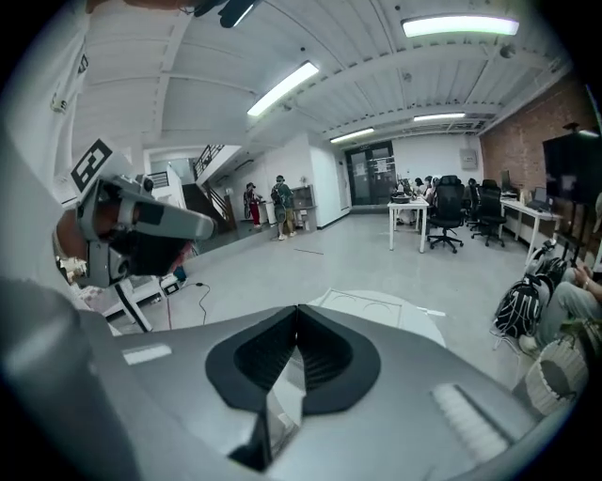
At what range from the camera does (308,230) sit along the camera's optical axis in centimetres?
378.6

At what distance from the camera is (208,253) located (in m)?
2.648

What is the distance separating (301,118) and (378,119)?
77.75 inches

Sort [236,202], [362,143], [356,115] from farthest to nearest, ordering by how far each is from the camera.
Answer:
[236,202], [362,143], [356,115]

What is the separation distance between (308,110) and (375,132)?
8.286 ft

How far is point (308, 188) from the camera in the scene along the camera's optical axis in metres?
3.610

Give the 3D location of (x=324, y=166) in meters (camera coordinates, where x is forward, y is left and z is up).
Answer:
(3.842, -0.719, 1.986)

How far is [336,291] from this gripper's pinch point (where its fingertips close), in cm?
43.1

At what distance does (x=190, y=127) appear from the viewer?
1.842 metres

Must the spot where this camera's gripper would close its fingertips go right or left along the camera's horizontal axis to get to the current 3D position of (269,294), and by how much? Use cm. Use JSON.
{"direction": "left", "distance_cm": 36.1}

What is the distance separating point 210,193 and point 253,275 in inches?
182.47

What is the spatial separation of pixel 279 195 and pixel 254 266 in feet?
6.167

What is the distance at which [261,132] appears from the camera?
285.1 cm

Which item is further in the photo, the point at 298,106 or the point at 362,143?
the point at 362,143

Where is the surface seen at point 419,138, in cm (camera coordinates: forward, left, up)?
(317.2, -376.9, 307.2)

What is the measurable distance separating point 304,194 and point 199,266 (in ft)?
9.915

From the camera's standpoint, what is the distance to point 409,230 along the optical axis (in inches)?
106.06

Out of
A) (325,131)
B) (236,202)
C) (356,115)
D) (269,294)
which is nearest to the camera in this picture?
(269,294)

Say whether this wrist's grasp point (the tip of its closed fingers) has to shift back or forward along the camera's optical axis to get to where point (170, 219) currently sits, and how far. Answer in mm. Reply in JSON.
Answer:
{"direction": "back", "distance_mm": 20}

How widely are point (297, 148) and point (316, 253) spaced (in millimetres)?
2805

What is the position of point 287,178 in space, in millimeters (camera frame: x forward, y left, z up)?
(3873, 363, 1635)

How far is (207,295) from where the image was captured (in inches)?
65.94

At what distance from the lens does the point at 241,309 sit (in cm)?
140.3

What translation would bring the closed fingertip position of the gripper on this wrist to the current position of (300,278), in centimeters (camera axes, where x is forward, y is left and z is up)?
(175.5, -1.2, -53.1)

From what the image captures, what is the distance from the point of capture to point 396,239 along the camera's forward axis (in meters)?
2.459

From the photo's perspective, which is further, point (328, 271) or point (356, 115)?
point (356, 115)

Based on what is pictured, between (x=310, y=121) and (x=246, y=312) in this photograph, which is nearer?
(x=246, y=312)
